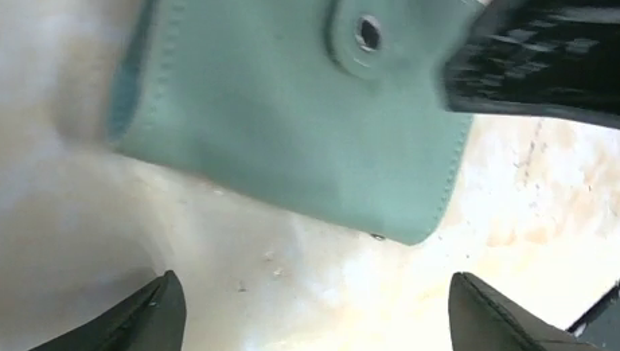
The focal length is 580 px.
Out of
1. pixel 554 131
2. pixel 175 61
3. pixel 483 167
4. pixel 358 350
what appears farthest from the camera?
pixel 554 131

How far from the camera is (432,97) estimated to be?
0.173m

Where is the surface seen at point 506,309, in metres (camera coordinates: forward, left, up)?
(0.112, -0.038, -0.026)

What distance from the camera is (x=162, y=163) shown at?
133 millimetres

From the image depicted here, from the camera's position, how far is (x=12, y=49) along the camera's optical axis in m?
0.125

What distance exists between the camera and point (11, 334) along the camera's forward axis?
0.131 metres

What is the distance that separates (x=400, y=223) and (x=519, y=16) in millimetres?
76

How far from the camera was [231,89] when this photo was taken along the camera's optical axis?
13.4 cm

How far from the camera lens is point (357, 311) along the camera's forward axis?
19.1 centimetres

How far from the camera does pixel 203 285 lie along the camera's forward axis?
0.158 meters

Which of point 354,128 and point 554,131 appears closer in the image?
point 354,128

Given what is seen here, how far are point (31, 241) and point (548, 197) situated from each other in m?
0.198

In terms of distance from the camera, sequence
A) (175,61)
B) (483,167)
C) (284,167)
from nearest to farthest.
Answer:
(175,61) < (284,167) < (483,167)

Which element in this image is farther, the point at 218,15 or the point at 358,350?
the point at 358,350

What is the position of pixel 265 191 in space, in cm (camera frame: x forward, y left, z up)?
(14.9, 1.1, -0.4)

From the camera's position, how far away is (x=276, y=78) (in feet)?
0.462

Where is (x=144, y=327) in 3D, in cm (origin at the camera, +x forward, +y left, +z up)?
(11.3, 3.2, -3.0)

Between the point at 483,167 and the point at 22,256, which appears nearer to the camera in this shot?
the point at 22,256

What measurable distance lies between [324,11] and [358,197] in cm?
5.1

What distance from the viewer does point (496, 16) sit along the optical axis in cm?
12.0

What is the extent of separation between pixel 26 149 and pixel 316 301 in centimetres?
9.4

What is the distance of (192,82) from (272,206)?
0.169 feet

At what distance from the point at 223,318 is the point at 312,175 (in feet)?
0.159
